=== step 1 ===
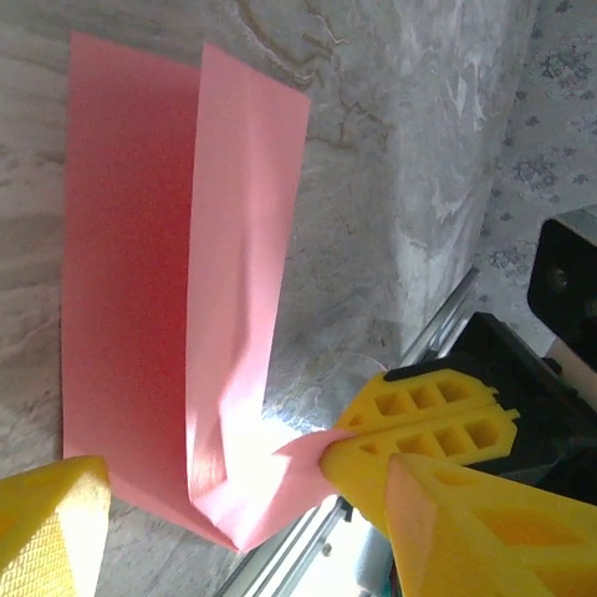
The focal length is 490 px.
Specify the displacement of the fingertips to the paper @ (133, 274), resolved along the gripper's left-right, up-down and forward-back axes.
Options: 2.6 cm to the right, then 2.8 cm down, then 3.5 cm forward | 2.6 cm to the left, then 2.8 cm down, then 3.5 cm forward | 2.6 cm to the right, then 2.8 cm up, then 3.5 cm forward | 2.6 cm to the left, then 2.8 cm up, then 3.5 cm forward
2.6 cm to the left, then 2.8 cm up, then 3.5 cm forward
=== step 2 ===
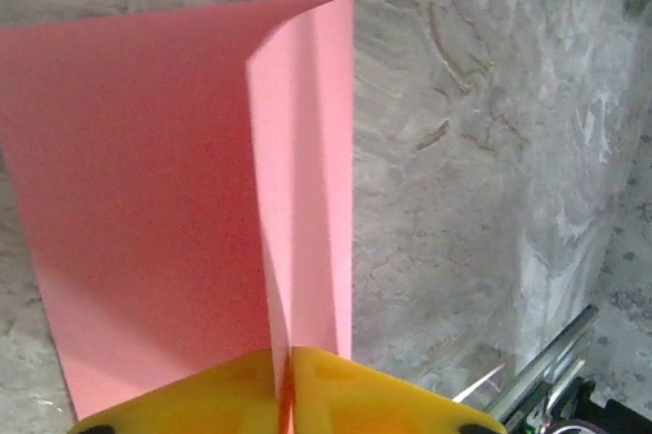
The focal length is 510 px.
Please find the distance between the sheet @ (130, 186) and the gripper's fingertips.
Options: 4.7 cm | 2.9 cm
4.7 cm
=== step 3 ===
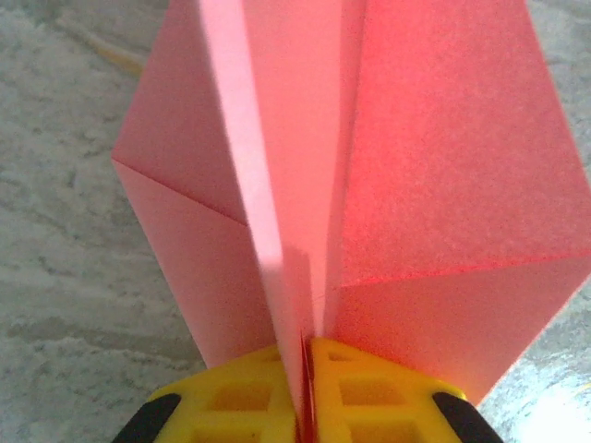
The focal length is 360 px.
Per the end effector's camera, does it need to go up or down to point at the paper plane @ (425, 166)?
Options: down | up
up
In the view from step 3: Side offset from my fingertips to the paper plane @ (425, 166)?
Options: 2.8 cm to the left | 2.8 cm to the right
2.8 cm to the right
